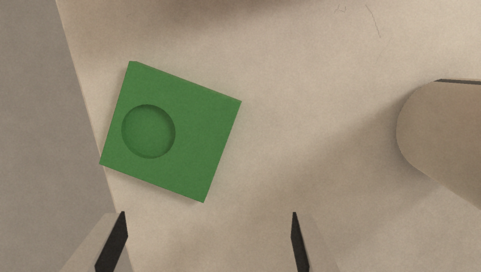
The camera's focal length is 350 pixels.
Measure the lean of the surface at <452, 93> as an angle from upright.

0 degrees

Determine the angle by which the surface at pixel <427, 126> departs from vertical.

0 degrees

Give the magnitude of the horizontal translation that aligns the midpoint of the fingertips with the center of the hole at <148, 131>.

0.049 m

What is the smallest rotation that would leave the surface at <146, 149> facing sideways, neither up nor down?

90 degrees

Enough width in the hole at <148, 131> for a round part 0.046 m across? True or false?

false

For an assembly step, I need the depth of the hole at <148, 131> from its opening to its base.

0.006 m

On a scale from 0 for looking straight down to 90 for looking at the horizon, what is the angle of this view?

12 degrees

